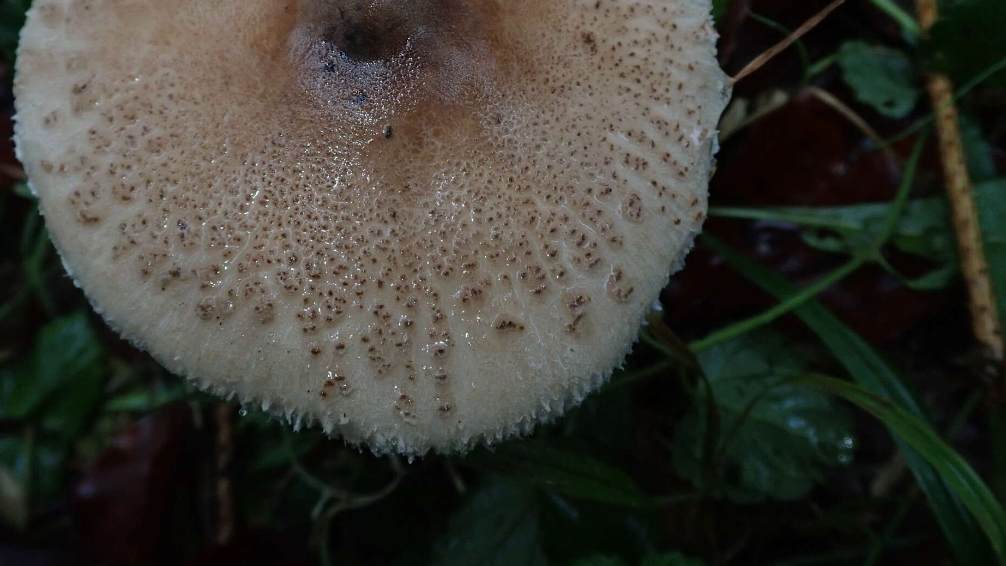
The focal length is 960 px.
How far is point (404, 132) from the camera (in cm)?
13.7
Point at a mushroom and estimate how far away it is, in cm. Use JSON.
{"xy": [373, 102], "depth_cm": 13.9}
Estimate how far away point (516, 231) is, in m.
0.132
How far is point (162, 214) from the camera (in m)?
0.132
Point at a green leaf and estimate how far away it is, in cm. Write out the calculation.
Pixel: (759, 423)
Edges: (708, 352), (806, 493)
Apparent span = √((806 - 708)² + (493 - 352)²) = 172 px
Real span ≈ 3.0 cm
Distance from the camera = focal length × real span / apparent span = 960 × 3.0 / 172 = 16.7 cm
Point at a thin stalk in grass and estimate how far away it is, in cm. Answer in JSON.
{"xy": [947, 125], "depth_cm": 17.4}
